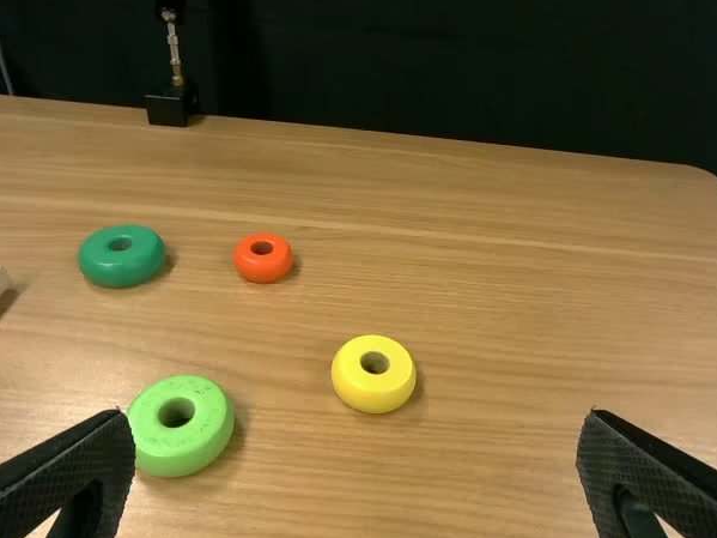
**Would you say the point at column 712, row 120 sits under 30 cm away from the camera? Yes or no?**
no

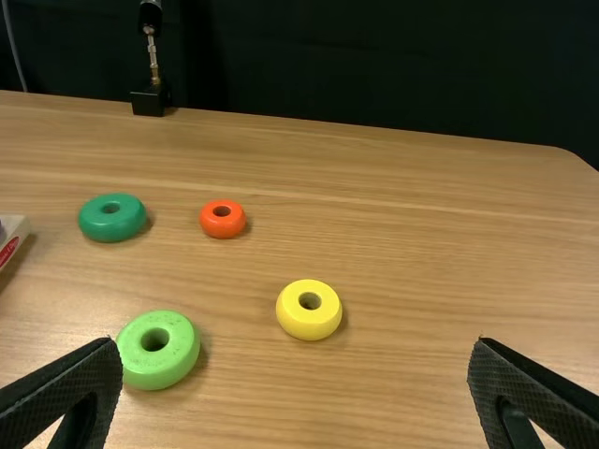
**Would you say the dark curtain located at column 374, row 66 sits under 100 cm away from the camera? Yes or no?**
yes

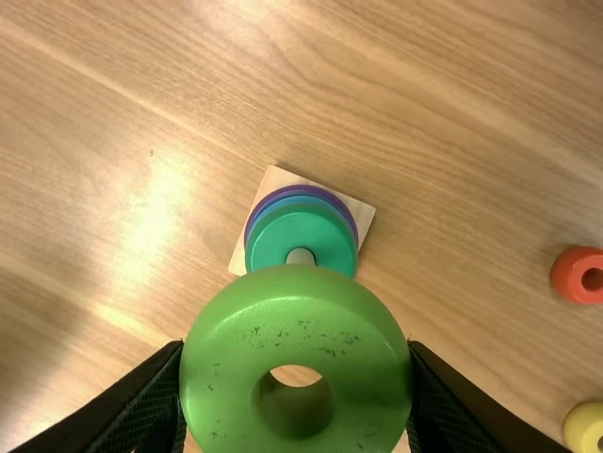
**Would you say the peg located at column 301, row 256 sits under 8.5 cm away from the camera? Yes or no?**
no

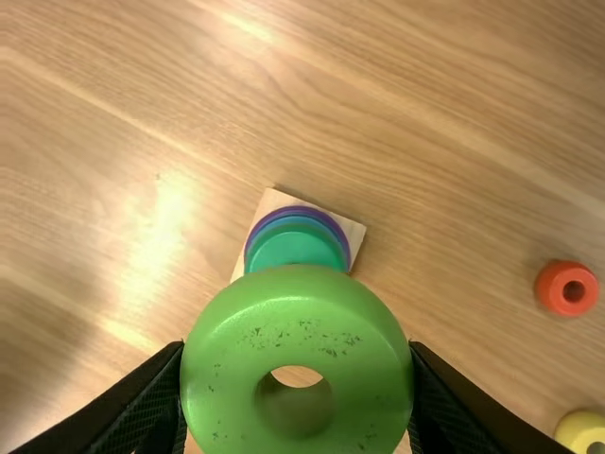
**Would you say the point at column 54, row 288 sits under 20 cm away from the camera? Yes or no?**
no

